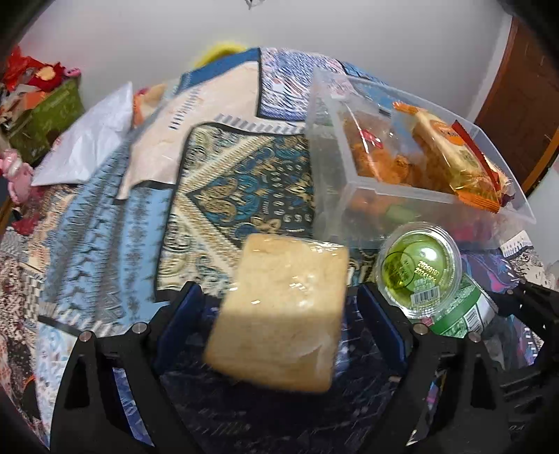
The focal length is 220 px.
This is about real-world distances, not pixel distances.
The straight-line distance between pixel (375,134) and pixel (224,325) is 15.7 cm.
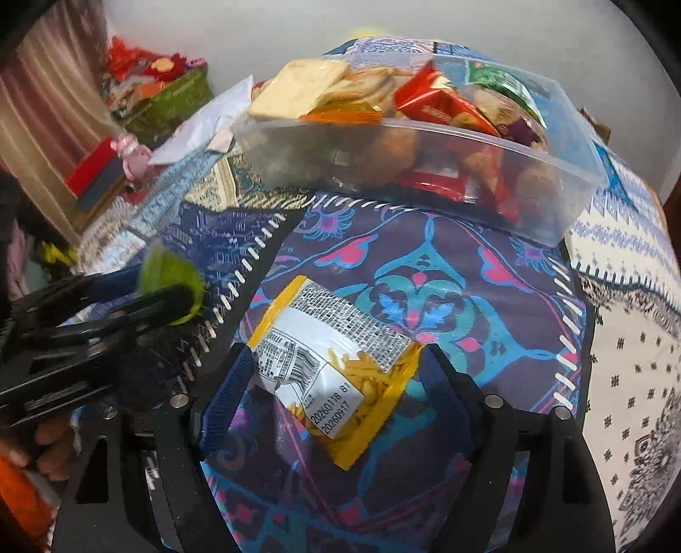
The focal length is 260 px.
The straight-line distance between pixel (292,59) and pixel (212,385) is 152.1 cm.
